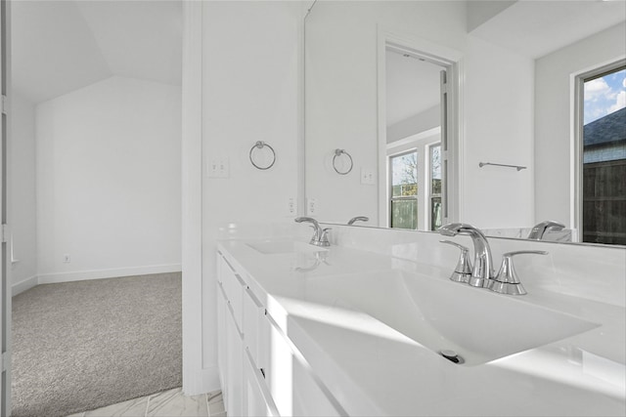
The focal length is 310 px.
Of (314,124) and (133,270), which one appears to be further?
(133,270)

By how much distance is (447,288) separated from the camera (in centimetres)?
71

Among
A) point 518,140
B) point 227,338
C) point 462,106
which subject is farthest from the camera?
point 227,338

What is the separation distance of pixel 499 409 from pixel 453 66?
900mm

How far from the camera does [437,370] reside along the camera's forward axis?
1.07 feet

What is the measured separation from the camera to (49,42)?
9.45 ft

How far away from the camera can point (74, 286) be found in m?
3.63

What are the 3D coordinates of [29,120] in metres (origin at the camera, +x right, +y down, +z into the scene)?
(-3.30, -1.03, 3.59)

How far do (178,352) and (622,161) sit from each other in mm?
2339

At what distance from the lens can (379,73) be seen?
129 centimetres

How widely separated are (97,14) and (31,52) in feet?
2.44

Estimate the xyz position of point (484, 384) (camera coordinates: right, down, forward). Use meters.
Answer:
(0.17, 0.17, 0.30)

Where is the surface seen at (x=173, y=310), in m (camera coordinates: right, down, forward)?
(-1.29, 0.94, 2.86)

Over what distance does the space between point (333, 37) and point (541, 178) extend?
1.34 metres

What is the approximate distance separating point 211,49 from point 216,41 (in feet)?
0.18

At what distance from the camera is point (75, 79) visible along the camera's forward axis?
3654 millimetres

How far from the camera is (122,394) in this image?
161 centimetres

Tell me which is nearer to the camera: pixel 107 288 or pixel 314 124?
pixel 314 124

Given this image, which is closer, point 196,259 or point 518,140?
point 518,140

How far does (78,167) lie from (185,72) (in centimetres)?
326

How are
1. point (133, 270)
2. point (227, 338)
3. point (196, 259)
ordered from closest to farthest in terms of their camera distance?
point (227, 338) → point (196, 259) → point (133, 270)

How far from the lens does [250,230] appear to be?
175cm

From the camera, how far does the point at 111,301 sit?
3131 millimetres
